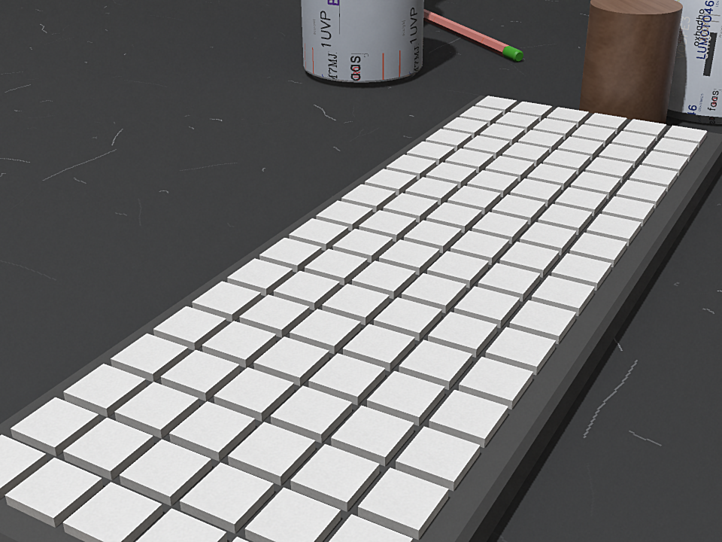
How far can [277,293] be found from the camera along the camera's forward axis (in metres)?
0.32

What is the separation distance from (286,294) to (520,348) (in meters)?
0.08

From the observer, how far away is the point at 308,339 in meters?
0.29

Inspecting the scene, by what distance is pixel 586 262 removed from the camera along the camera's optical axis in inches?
13.08

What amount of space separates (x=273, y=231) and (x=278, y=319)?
0.330ft

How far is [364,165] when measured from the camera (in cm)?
45.8

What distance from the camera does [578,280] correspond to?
0.32 metres

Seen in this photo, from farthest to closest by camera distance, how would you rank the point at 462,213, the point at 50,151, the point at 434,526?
the point at 50,151 > the point at 462,213 > the point at 434,526

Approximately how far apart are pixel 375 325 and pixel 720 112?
286 mm

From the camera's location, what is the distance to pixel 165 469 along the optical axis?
237 millimetres

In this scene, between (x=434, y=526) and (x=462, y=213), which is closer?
(x=434, y=526)

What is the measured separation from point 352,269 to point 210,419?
0.09 metres

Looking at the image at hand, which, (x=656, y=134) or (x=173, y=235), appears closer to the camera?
(x=173, y=235)

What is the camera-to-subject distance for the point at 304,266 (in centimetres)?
33.6

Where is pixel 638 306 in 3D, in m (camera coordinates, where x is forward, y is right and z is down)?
(0.339, 0.099, 0.013)

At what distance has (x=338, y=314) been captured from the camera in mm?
306

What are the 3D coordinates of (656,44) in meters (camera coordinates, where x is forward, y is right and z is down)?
(0.463, 0.143, -0.110)

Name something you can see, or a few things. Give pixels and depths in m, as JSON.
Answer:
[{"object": "keyboard", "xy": [371, 347], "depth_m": 0.285}, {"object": "pencil", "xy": [474, 36], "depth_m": 0.646}]
